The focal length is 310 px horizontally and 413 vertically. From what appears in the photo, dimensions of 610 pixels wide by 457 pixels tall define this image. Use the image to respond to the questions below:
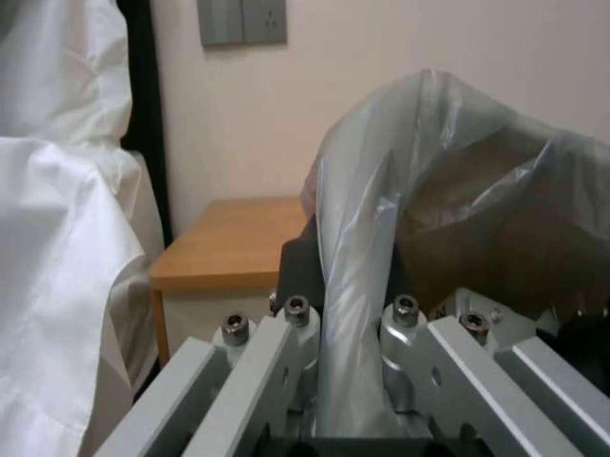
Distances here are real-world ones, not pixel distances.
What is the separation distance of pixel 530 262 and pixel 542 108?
67.5cm

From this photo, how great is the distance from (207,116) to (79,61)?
0.227 metres

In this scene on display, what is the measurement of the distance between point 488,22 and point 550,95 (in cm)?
18.4

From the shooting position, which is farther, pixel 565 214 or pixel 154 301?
pixel 154 301

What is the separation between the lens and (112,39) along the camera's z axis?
1.565ft

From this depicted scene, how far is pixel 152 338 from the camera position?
0.453m

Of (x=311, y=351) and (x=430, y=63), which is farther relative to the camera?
(x=430, y=63)

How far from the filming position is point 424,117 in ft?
0.367

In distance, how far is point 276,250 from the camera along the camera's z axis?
39.5 centimetres

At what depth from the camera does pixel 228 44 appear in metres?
0.604

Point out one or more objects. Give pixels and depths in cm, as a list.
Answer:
- garbage bag [356, 209]: 10.9 cm

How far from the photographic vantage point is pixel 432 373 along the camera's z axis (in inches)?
3.33

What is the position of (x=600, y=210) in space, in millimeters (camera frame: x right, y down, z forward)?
(127, -6, 132)

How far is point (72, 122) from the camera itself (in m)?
0.425

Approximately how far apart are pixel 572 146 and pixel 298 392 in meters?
0.128

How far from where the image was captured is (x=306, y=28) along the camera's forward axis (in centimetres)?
60.7

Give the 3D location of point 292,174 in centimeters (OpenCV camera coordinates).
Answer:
(-2.8, -8.9, 66.2)

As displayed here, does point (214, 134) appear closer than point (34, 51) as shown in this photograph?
No
